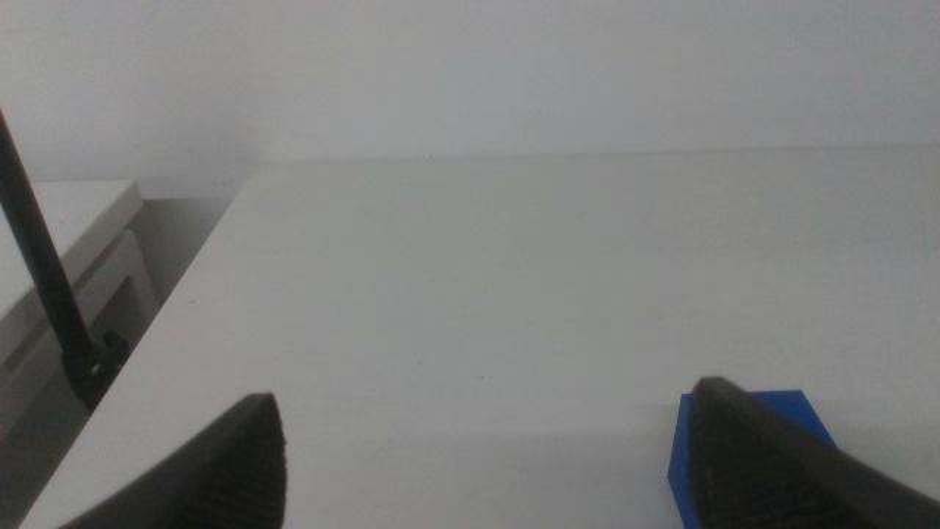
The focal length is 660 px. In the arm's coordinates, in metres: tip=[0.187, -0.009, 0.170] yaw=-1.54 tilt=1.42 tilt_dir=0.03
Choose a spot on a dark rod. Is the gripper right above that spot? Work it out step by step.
Dark rod: pixel (21, 207)
Going straight down, the gripper lands: below the picture
Gap right in the picture ≈ -0.270 m
Gap up in the picture ≈ 0.276 m
Picture right, in the arm's axes = (cos(yaw), sin(yaw)) = (cos(-1.54), sin(-1.54)) = (0.031, -1.000)
Picture up, in the arm's axes = (-sin(yaw), cos(yaw)) = (1.000, 0.031)
Move = gap right × picture right + gap up × picture up = -0.270 × (0.031, -1.000) + 0.276 × (1.000, 0.031) = (0.268, 0.279) m
Target = tip + move = (0.187, -0.009) + (0.268, 0.279) = (0.455, 0.270) m
Length of the move = √(0.268² + 0.279²) = 0.387 m
Lined up (within 0.02 m)? 0.387 ≥ 0.02, so no
